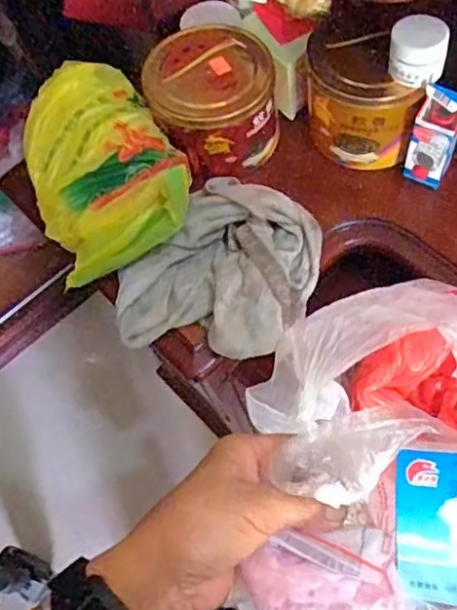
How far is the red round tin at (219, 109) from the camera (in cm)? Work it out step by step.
Edges: (210, 25), (210, 176)
Actual size ≈ 16.9 cm
Apparent size = 176 - 25 = 151 px
Focal length ≈ 580 px
Distance from the camera = focal length × actual size / apparent size = 580 × 16.9 / 151 = 64.9 cm
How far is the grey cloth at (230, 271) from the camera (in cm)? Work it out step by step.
Edges: (118, 272), (319, 272)
Actual size ≈ 20.3 cm
Apparent size = 319 - 118 = 201 px
Distance from the camera = focal length × actual size / apparent size = 580 × 20.3 / 201 = 58.6 cm
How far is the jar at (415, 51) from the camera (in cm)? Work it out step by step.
Edges: (418, 14), (418, 88)
Actual size ≈ 7.1 cm
Apparent size = 88 - 14 = 74 px
Distance from the camera = focal length × actual size / apparent size = 580 × 7.1 / 74 = 55.6 cm
